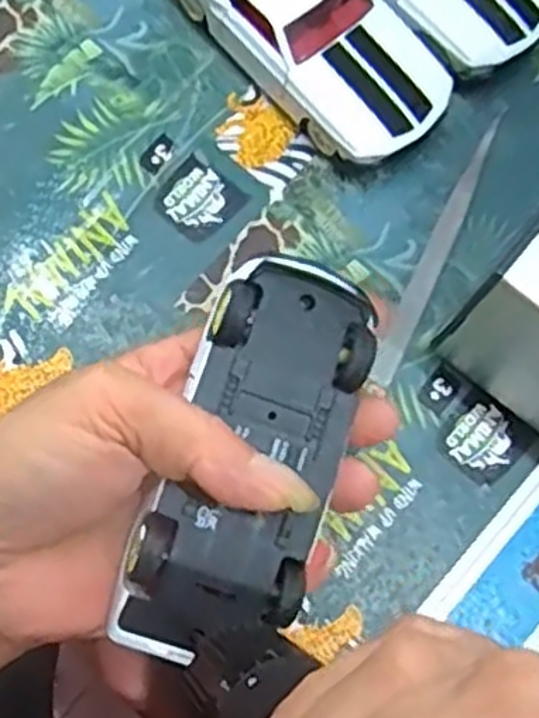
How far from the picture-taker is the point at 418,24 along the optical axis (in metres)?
0.361

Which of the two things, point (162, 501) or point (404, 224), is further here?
point (404, 224)

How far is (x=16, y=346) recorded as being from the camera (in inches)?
13.14

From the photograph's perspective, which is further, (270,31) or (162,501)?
(270,31)

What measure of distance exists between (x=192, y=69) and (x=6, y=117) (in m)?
0.076

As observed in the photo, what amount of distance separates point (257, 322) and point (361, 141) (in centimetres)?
10.0

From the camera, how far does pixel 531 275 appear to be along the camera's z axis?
270 millimetres

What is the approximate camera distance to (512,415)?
34.2 cm

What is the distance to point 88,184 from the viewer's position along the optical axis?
35.2 centimetres

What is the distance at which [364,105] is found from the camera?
346 millimetres

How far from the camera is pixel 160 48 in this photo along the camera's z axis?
0.368 meters

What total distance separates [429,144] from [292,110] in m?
0.055

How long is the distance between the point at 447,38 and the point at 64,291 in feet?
0.571

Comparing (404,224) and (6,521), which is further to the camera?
(404,224)

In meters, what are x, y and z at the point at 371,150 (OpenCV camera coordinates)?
(0.037, -0.076, 0.343)

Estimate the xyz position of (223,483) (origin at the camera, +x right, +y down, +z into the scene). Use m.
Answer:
(-0.013, 0.035, 0.253)

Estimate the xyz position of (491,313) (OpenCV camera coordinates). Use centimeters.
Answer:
(8.1, -1.6, 34.2)

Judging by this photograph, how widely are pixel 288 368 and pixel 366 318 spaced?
0.102 feet

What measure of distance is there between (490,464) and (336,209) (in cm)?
11.3

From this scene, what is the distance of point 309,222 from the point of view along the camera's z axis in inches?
14.02

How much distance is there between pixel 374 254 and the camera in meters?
0.354
